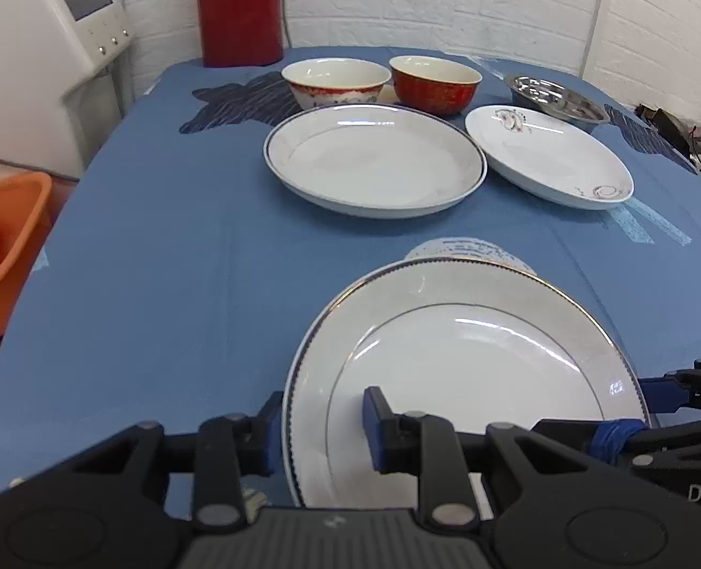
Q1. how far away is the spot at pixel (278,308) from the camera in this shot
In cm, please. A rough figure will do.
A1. 23 centimetres

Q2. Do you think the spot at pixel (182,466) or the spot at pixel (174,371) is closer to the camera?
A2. the spot at pixel (182,466)

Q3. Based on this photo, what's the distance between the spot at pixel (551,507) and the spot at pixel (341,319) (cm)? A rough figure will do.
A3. 12 centimetres

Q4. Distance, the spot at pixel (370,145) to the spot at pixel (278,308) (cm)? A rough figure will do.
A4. 19 centimetres

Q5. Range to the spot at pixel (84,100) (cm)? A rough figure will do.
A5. 49 centimetres

